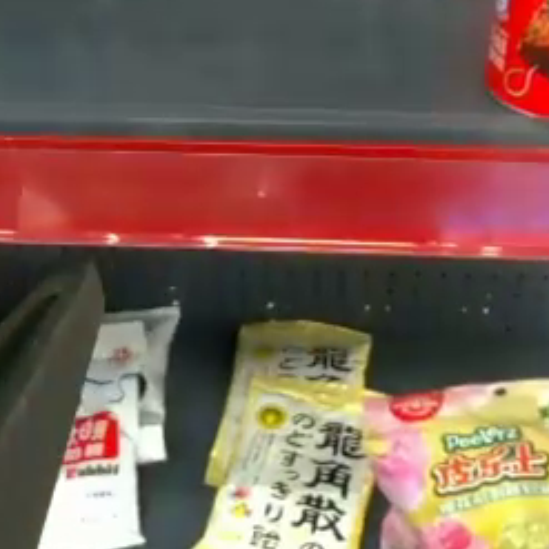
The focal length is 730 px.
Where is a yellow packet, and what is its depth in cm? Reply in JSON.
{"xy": [292, 498], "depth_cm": 61.1}
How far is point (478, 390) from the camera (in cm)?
46.5
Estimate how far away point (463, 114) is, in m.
0.265
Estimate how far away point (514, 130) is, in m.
0.260
